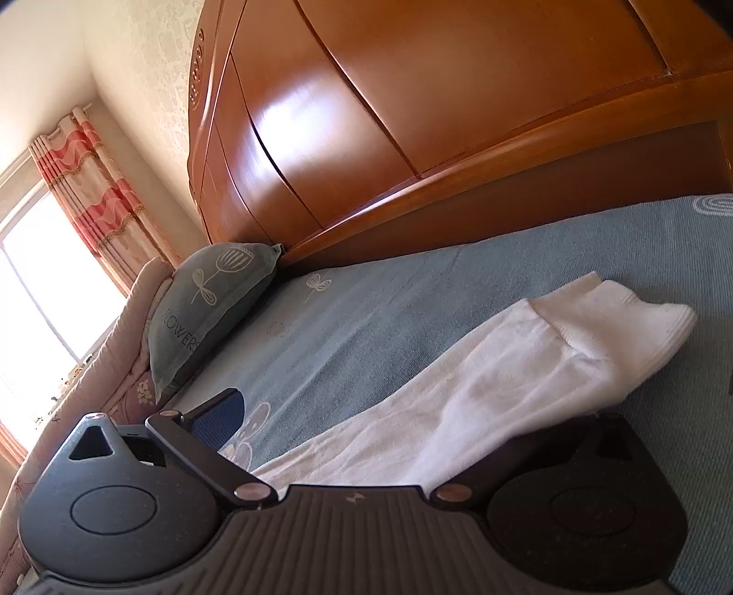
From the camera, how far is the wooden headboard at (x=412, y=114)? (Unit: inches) 10.2 inches, roughly.
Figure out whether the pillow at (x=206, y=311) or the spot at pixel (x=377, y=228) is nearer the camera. The closer one is the spot at pixel (x=377, y=228).
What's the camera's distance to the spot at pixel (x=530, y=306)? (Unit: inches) It's roughly 5.1 inches from the lens.
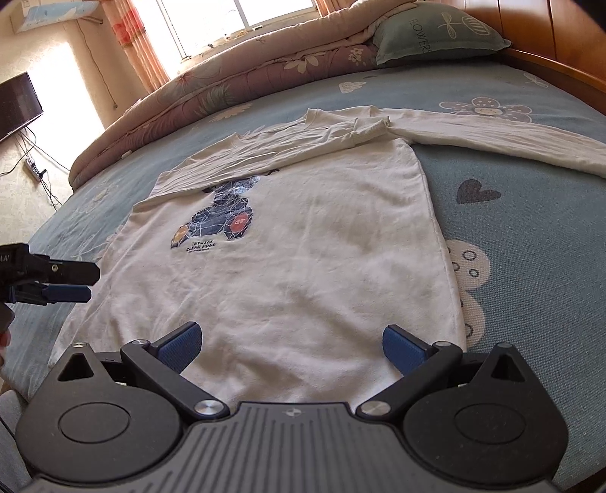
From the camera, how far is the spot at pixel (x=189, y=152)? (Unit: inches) 23.3 inches, roughly.
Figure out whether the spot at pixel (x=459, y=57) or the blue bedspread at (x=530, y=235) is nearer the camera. The closer one is the blue bedspread at (x=530, y=235).
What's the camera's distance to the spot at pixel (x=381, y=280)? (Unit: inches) It's roughly 6.9 inches from the lens.
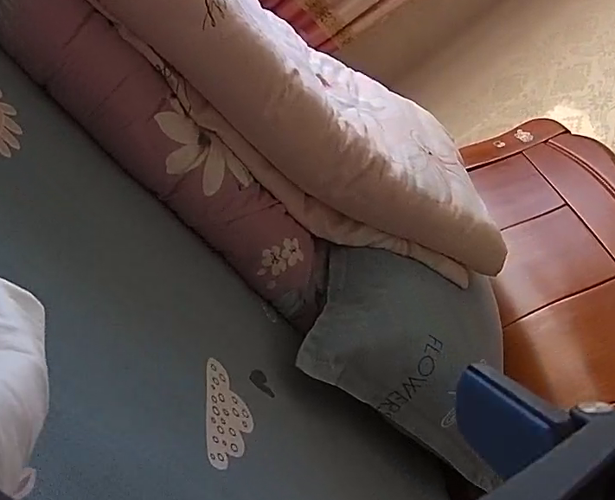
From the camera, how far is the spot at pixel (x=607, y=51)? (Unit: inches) 68.7 inches, roughly.
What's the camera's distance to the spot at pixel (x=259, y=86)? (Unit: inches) It's roughly 29.9 inches from the lens.
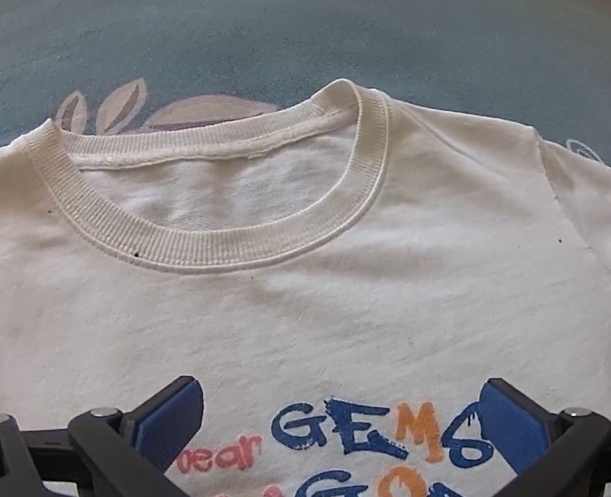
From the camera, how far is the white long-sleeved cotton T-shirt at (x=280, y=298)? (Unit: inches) 7.7 inches, roughly.
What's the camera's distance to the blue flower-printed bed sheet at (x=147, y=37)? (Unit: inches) It's roughly 10.7 inches from the lens.
